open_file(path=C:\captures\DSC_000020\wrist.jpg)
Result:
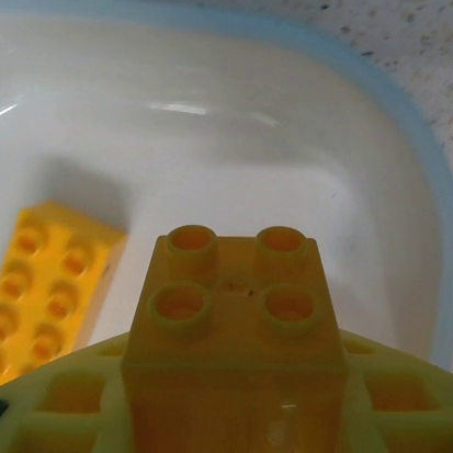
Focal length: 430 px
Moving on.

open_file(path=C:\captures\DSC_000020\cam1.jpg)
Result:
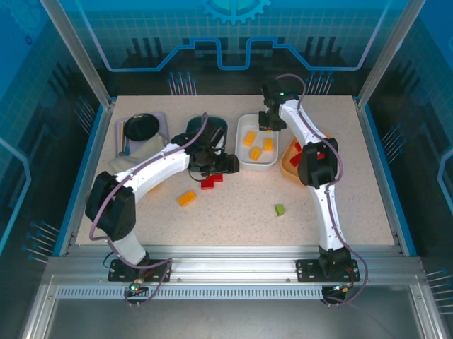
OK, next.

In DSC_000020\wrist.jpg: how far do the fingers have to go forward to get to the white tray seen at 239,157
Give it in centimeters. Approximately 6.8 centimeters
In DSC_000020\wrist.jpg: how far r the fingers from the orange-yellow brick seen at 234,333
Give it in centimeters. Approximately 2.5 centimeters
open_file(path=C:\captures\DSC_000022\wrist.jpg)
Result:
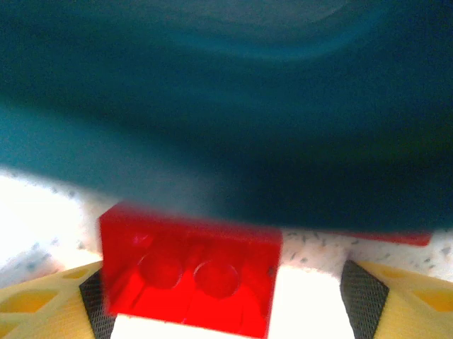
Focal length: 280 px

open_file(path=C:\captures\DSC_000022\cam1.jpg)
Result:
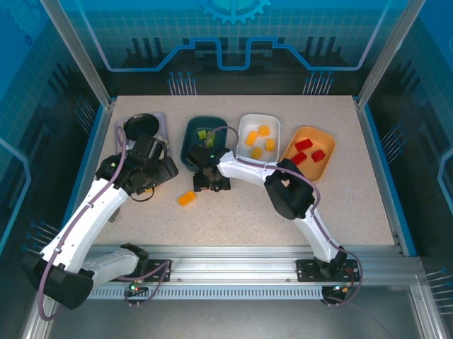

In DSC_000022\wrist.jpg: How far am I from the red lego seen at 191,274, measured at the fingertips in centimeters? Approximately 2.2 centimeters
